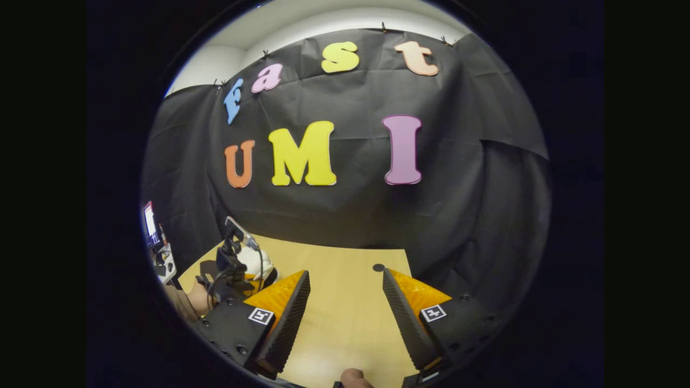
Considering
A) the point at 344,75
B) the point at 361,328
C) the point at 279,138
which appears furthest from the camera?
the point at 279,138

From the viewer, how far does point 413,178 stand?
70.0cm

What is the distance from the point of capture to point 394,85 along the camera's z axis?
0.570 metres

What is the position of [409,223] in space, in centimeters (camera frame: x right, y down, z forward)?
(30.5, 7.4, 78.7)

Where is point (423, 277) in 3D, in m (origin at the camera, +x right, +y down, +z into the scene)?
(0.466, 0.453, 0.897)

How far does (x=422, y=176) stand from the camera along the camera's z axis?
0.702 metres

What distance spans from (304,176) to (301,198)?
12.4 cm

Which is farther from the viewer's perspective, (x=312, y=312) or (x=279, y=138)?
(x=279, y=138)

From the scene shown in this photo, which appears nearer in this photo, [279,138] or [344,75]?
[344,75]

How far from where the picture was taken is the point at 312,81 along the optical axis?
0.631 metres

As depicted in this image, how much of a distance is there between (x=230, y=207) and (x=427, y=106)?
52.12 inches

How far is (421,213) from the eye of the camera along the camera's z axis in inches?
29.84

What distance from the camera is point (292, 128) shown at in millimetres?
736

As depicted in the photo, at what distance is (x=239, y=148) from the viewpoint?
864mm

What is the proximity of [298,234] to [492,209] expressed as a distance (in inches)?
40.65

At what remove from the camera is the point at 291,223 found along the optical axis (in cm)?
92.1

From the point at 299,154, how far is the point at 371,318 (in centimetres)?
82.1

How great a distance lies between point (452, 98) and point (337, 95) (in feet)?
1.747

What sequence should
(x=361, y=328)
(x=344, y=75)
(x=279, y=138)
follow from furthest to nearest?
1. (x=279, y=138)
2. (x=344, y=75)
3. (x=361, y=328)

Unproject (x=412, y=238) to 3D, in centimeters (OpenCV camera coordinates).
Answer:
(33.3, 16.1, 81.2)

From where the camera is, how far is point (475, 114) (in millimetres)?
549

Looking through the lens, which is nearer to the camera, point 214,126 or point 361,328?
point 361,328

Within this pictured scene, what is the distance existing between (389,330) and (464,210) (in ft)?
2.224
